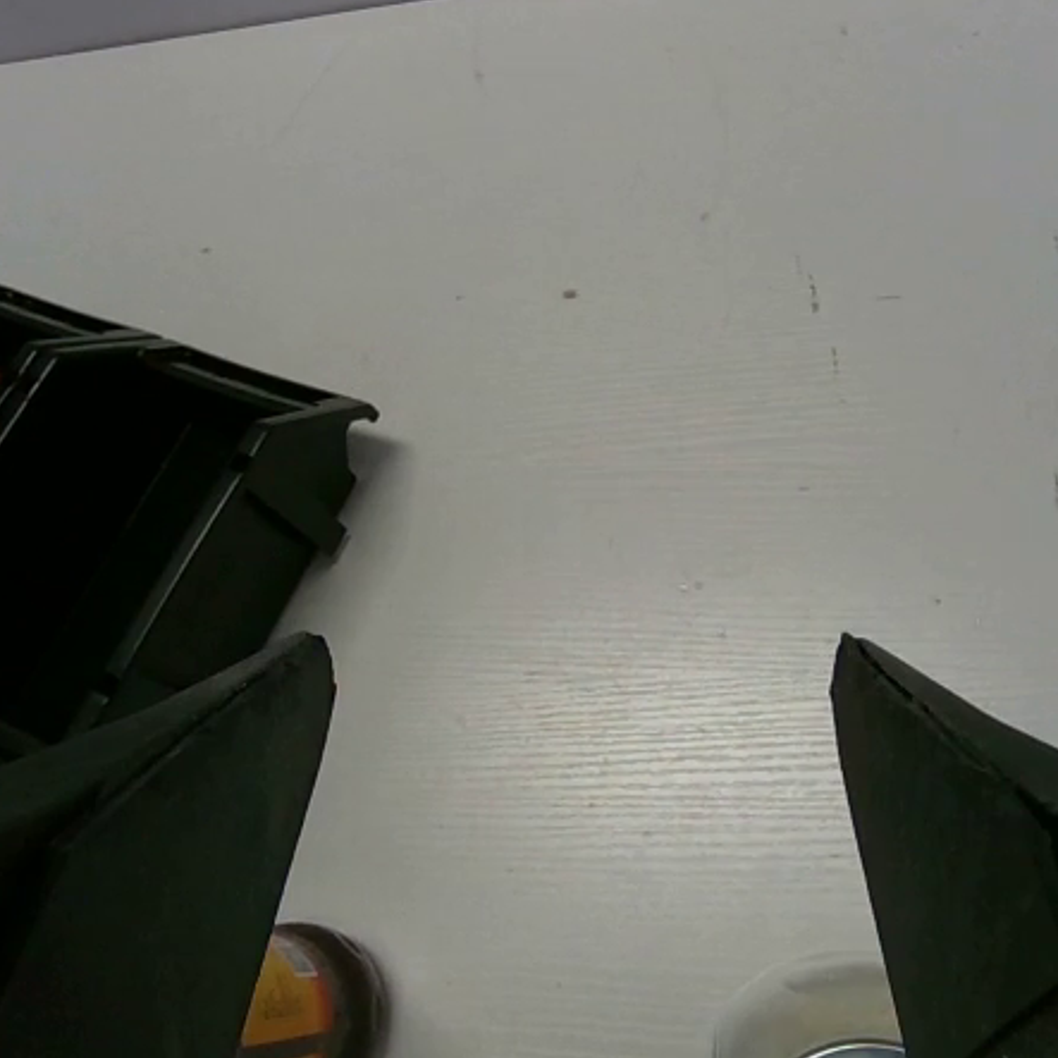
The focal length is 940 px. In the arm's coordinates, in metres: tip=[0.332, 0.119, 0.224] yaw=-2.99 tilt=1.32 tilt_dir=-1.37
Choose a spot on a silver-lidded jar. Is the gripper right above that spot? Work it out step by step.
Silver-lidded jar: at (822, 1056)
Spot straight below the gripper: (718, 841)
Offset right in the image ≈ 0.033 m
Offset up in the image ≈ -0.063 m
Image right, in the arm's axes = (cos(yaw), sin(yaw)) = (cos(-2.99), sin(-2.99)) = (-0.989, -0.151)
Image up, in the arm's axes = (-sin(yaw), cos(yaw)) = (0.151, -0.989)
Move = offset right × image right + offset up × image up = 0.033 × (-0.989, -0.151) + (-0.063) × (0.151, -0.989) = (-0.042, 0.057) m
Goal = tip + move = (0.332, 0.119) + (-0.042, 0.057) = (0.290, 0.176) m
Distance to move = √((-0.042)² + 0.057²) = 0.071 m
Lined up (within 0.02 m)? 0.071 ≥ 0.02, so no
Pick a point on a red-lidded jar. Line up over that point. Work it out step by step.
Red-lidded jar: at (297, 1020)
Spot straight below the gripper: (718, 841)
Offset right in the image ≈ -0.121 m
Offset up in the image ≈ -0.058 m
Image right, in the arm's axes = (cos(yaw), sin(yaw)) = (cos(-2.99), sin(-2.99)) = (-0.989, -0.151)
Image up, in the arm's axes = (-sin(yaw), cos(yaw)) = (0.151, -0.989)
Move = offset right × image right + offset up × image up = -0.121 × (-0.989, -0.151) + (-0.058) × (0.151, -0.989) = (0.111, 0.076) m
Goal = tip + move = (0.332, 0.119) + (0.111, 0.076) = (0.443, 0.195) m
Distance to move = √(0.111² + 0.076²) = 0.135 m
Lined up before the move (within 0.02 m)? 0.135 ≥ 0.02, so no
